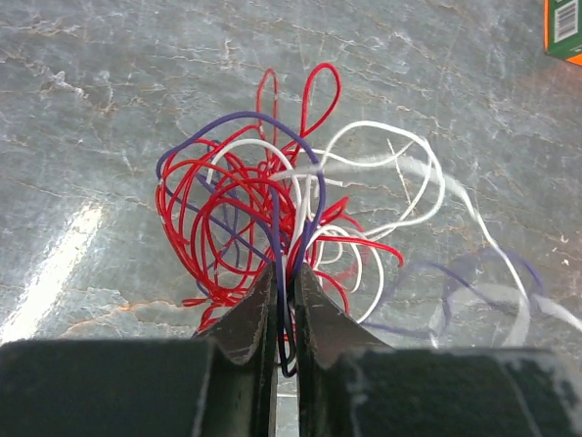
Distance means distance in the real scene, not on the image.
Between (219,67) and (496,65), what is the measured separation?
0.915ft

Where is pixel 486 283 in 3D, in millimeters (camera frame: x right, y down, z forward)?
(186, 62, 361)

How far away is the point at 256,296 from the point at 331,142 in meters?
0.22

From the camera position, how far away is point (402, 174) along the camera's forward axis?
0.33 metres

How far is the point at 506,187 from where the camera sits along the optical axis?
0.38 m

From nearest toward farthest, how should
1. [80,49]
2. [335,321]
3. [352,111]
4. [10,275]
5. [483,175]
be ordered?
[335,321]
[10,275]
[80,49]
[352,111]
[483,175]

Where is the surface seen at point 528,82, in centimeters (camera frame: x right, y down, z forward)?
(24.7, -14.1, 39.6)

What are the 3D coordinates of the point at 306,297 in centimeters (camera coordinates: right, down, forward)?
(0.4, 2.2, 10.6)

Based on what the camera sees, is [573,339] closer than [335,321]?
No

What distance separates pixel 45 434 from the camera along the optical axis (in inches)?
1.15

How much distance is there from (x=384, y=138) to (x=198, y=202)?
169 millimetres

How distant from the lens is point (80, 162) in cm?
23.8

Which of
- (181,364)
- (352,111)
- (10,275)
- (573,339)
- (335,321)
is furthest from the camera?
(573,339)

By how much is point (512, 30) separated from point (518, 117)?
3.48 inches

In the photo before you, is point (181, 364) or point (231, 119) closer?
point (181, 364)

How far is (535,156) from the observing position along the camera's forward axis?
39.5 centimetres

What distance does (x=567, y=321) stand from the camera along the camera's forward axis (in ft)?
1.32

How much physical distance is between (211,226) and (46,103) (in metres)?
0.12

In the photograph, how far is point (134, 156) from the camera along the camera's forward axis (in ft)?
0.82

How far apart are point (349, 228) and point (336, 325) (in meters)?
0.23

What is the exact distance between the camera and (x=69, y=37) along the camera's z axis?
24.0 centimetres

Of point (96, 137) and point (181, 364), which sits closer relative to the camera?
point (181, 364)

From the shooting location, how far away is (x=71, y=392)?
0.03 m
